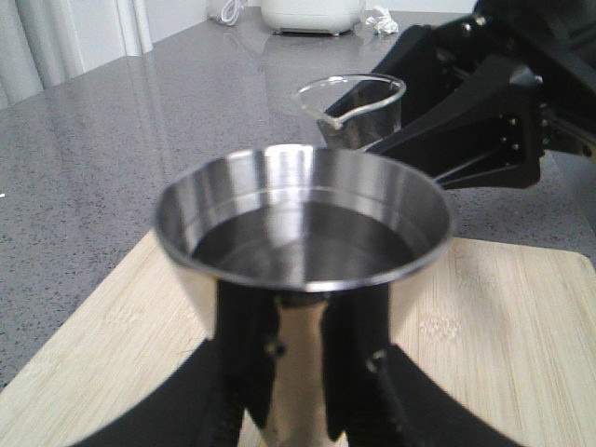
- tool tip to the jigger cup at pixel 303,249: 0.028m
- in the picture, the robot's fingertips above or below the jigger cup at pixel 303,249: below
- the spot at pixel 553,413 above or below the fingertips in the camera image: below
